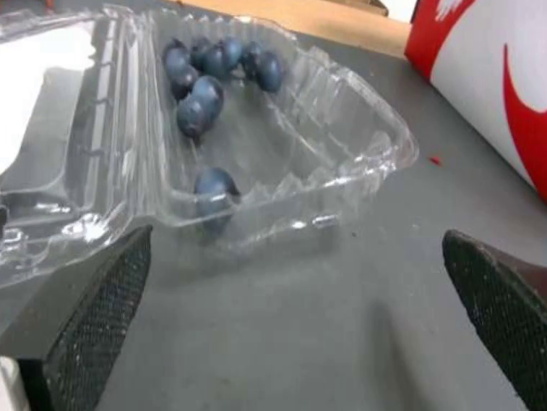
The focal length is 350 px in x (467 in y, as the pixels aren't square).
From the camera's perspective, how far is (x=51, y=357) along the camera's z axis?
67 millimetres

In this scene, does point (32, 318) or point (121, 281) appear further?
point (121, 281)

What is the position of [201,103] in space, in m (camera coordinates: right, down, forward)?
(-0.040, -0.042, 0.196)

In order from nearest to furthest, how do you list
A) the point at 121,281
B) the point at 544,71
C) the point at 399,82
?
the point at 121,281, the point at 544,71, the point at 399,82

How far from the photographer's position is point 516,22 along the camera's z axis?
9.89 inches

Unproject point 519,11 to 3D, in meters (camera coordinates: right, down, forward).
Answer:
(0.172, -0.102, 0.250)

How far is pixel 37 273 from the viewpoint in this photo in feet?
0.401

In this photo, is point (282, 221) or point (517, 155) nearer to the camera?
point (282, 221)

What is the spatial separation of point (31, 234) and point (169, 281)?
0.056m

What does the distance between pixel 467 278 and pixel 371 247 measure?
0.202ft

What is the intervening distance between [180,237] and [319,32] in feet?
1.180

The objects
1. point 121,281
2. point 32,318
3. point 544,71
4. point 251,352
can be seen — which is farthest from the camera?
point 544,71

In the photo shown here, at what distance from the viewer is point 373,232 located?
175 mm

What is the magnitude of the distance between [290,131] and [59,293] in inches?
6.09

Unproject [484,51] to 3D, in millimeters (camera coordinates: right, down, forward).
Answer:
(167, -91, 281)

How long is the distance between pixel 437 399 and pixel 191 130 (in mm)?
150

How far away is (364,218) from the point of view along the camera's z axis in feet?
0.599

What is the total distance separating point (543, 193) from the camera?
23.1 cm

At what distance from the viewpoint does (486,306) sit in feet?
0.318

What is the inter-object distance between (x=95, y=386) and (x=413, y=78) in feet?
1.252

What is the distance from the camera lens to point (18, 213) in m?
0.136

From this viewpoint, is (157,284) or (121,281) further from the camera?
(157,284)

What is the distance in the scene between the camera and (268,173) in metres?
0.191
